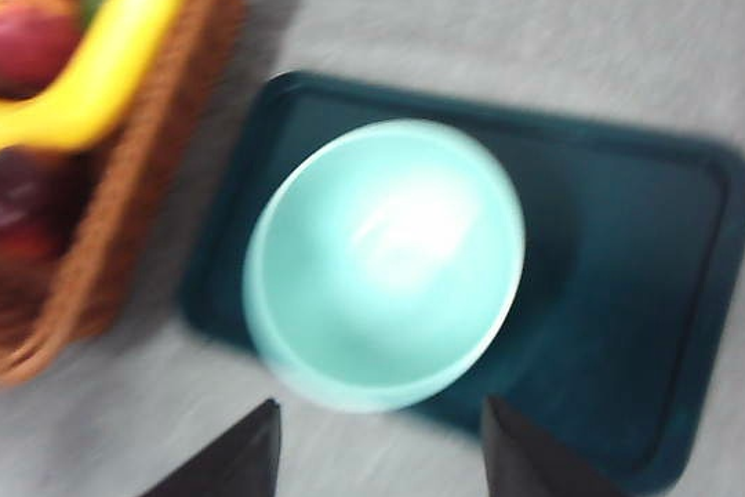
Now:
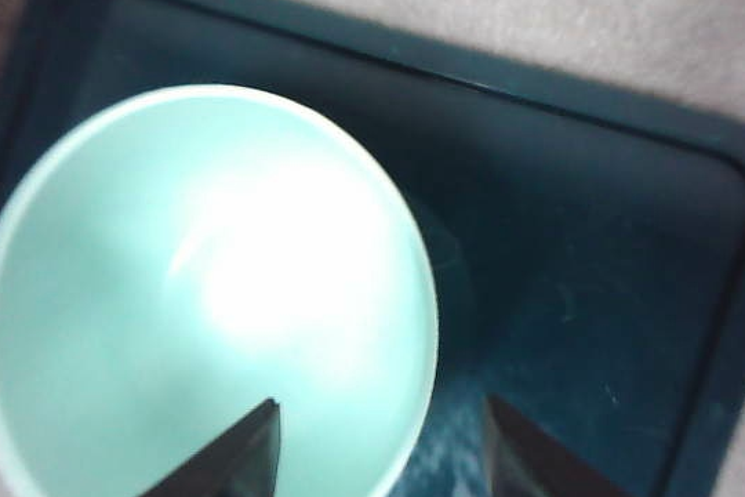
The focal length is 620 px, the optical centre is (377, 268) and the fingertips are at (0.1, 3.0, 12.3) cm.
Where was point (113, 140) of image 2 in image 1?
[324, 165]
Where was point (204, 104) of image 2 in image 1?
[381, 138]
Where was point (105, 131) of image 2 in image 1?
[319, 160]
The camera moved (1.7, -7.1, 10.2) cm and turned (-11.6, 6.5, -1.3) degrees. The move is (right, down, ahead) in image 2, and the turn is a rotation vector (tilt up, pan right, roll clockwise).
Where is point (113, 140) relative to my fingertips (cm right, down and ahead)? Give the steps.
Match in image 1: (324, 165)
Lens distortion: small
Corrected for the turn = (324, 165) rotated by (11.6, -6.5, 1.3) degrees = (251, 24)
Disparity in x = 251 − 113 = 138 px
Pixels from centre = 251 − 377 = -126 px
Depth = (focal length × move right − pixels from centre × move ahead) / disparity = (620 × 1.7 − (-126) × 10.2) / 138 = (1054 − (-1285.2)) / 138 = 2339.2 / 138 = 17.0 cm
Right of the camera = (x − centre x) × depth / focal length = (113 − 377) × 17.0 / 620 = -7.2 cm
Down from the camera = (y − centre y) × depth / focal length = (140 − 268) × 17.0 / 620 = -3.5 cm
Offset = (right, down, depth) − fingertips = (-7.2, -3.5, 17.0) − (0.1, 3.0, 12.3) = (-7.3, -6.5, 4.7) cm
Between the fingers? no
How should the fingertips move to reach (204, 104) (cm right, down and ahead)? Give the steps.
Match in image 1: (381, 138)
Lens distortion: small
Corrected for the turn = (381, 138) rotated by (11.6, -6.5, 1.3) degrees = (313, -3)
Disparity in x = 313 − 204 = 109 px
Pixels from centre = 313 − 377 = -64 px
Depth = (focal length × move right − pixels from centre × move ahead) / disparity = (620 × 1.7 − (-64) × 10.2) / 109 = (1054 − (-652.8)) / 109 = 1706.8 / 109 = 15.7 cm
Right of the camera = (x − centre x) × depth / focal length = (204 − 377) × 15.7 / 620 = -4.4 cm
Down from the camera = (y − centre y) × depth / focal length = (104 − 268) × 15.7 / 620 = -4.2 cm
Offset = (right, down, depth) − fingertips = (-4.4, -4.2, 15.7) − (0.1, 3.0, 12.3) = (-4.5, -7.2, 3.4) cm
Between the fingers? no
